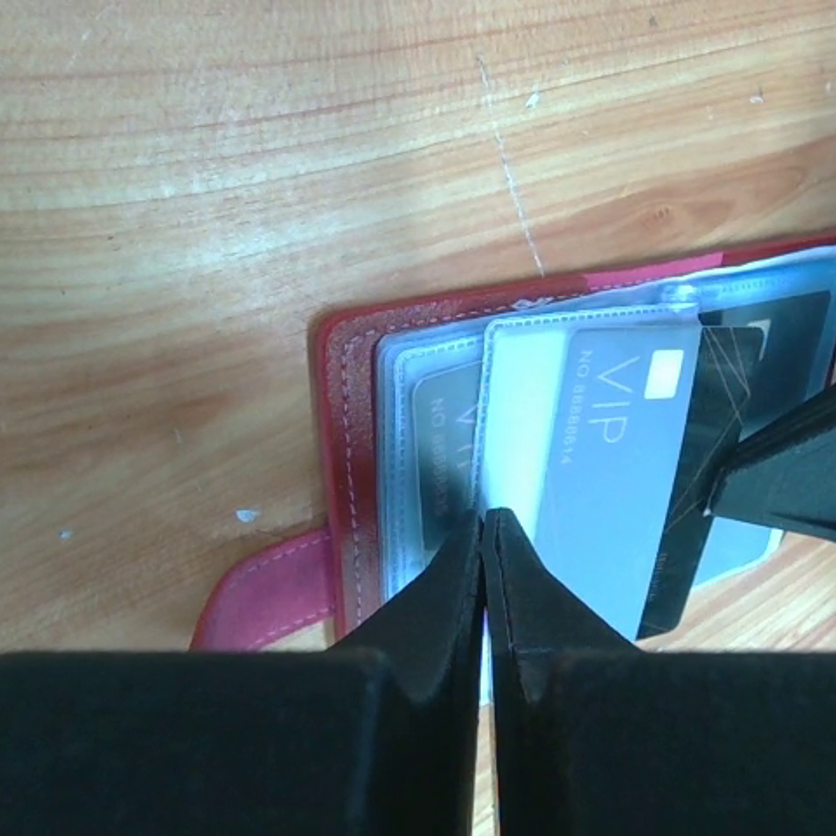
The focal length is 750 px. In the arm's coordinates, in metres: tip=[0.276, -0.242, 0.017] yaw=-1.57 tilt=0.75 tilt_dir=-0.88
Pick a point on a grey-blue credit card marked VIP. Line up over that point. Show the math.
Grey-blue credit card marked VIP: pixel (631, 364)
Going straight down, the gripper lands at: (451, 492)
Error right in the image ≈ 0.038 m
Error up in the image ≈ 0.025 m
Image right, in the arm's axes = (cos(yaw), sin(yaw)) = (cos(-1.57), sin(-1.57)) = (0.001, -1.000)
Image up, in the arm's axes = (-sin(yaw), cos(yaw)) = (1.000, 0.001)
Move = error right · image right + error up · image up = 0.038 · (0.001, -1.000) + 0.025 · (1.000, 0.001) = (0.025, -0.038) m
New position = tip + move = (0.276, -0.242) + (0.025, -0.038) = (0.301, -0.280) m
Length of the move = √(0.025² + (-0.038)²) = 0.045 m
Lined up before the move (within 0.02 m)? 0.045 ≥ 0.02, so no
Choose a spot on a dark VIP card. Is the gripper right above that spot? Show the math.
Dark VIP card: pixel (446, 392)
Going straight down, the gripper lands at: (451, 492)
Error right in the image ≈ -0.005 m
Error up in the image ≈ 0.027 m
Image right, in the arm's axes = (cos(yaw), sin(yaw)) = (cos(-1.57), sin(-1.57)) = (0.001, -1.000)
Image up, in the arm's axes = (-sin(yaw), cos(yaw)) = (1.000, 0.001)
Move = error right · image right + error up · image up = -0.005 · (0.001, -1.000) + 0.027 · (1.000, 0.001) = (0.027, 0.005) m
New position = tip + move = (0.276, -0.242) + (0.027, 0.005) = (0.303, -0.237) m
Length of the move = √(0.027² + 0.005²) = 0.027 m
Lined up (within 0.02 m)? 0.027 ≥ 0.02, so no
